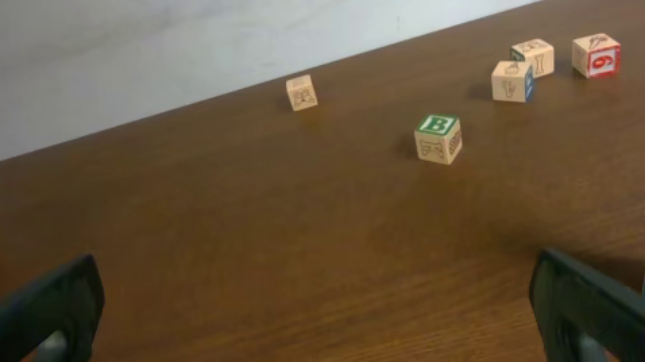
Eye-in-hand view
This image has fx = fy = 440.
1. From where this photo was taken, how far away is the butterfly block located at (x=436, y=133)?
371 millimeters
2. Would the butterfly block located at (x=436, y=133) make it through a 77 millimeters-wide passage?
yep
